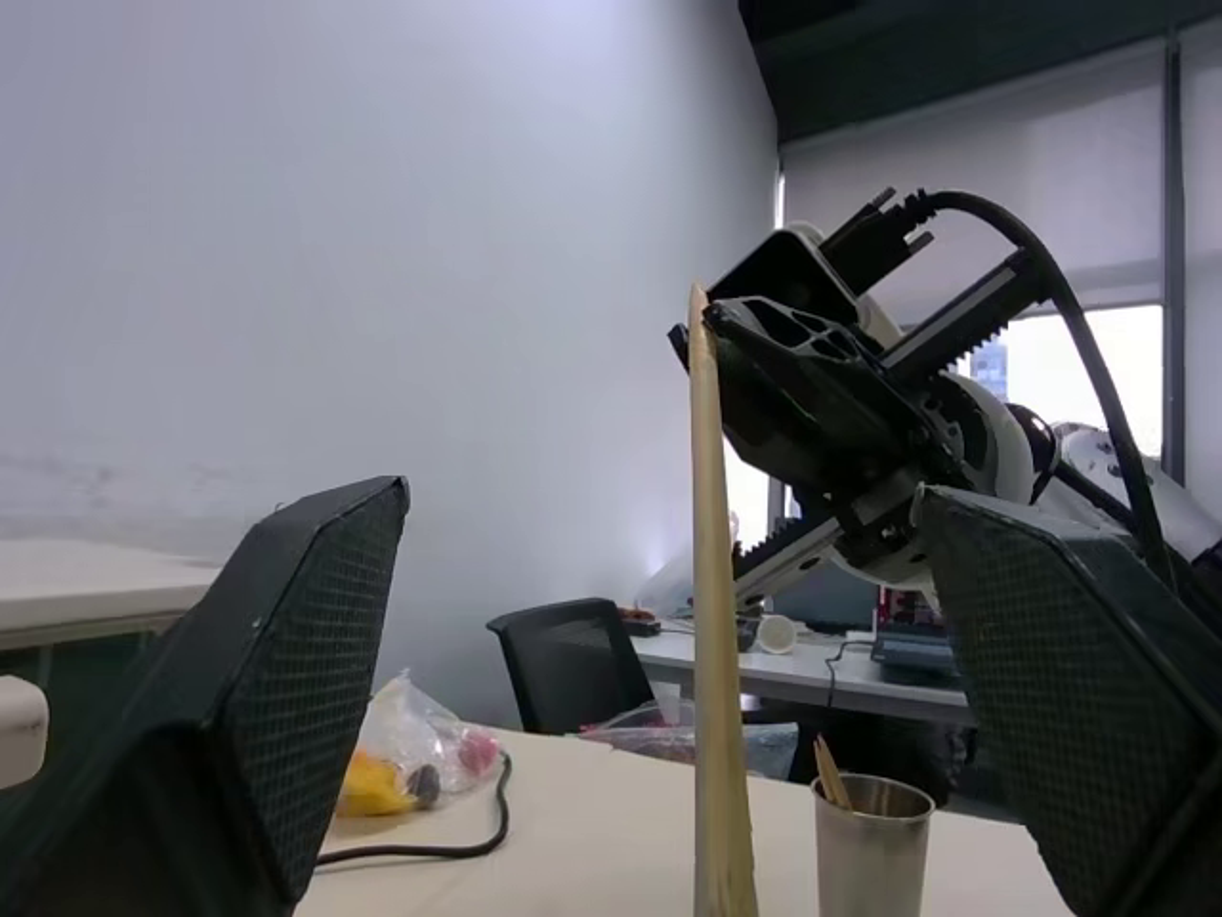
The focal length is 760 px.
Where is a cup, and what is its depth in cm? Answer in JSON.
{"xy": [871, 845], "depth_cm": 37.1}
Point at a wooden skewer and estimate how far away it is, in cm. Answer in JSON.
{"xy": [722, 812], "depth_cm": 8.1}
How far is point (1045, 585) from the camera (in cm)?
7.4
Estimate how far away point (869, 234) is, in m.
0.226
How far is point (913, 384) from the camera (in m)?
0.196
